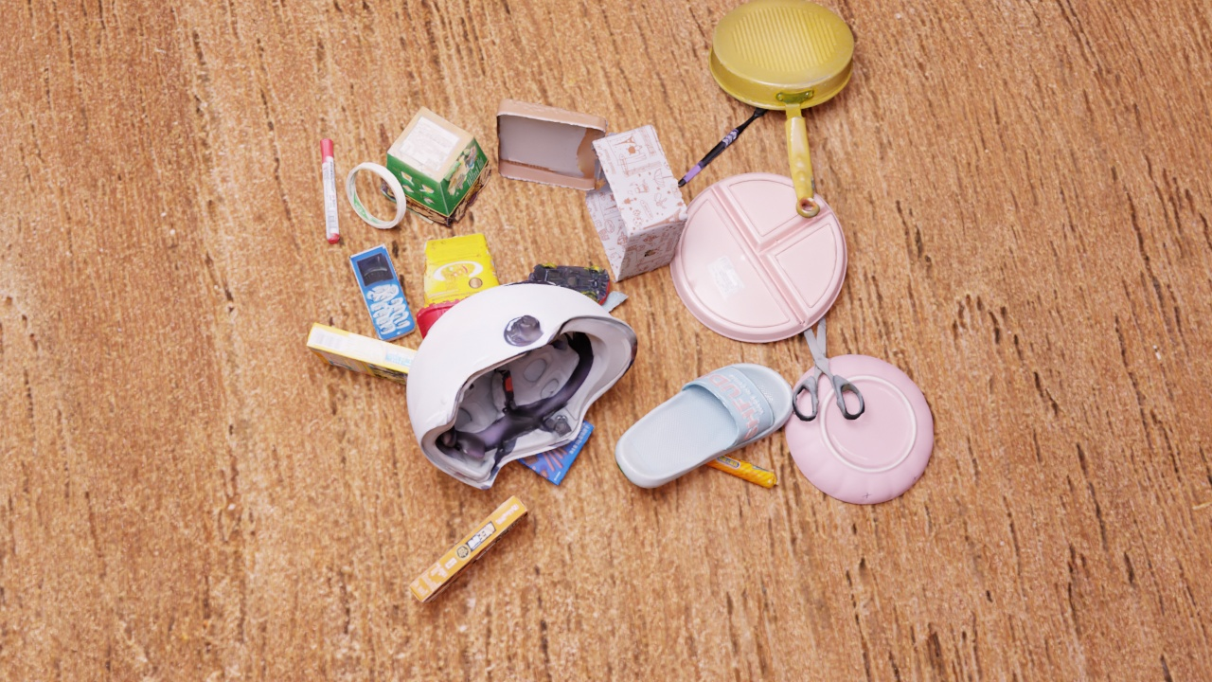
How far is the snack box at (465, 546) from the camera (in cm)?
100.3
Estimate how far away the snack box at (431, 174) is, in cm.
111.0
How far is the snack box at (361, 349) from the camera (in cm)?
104.8
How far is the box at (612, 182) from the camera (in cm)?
107.9
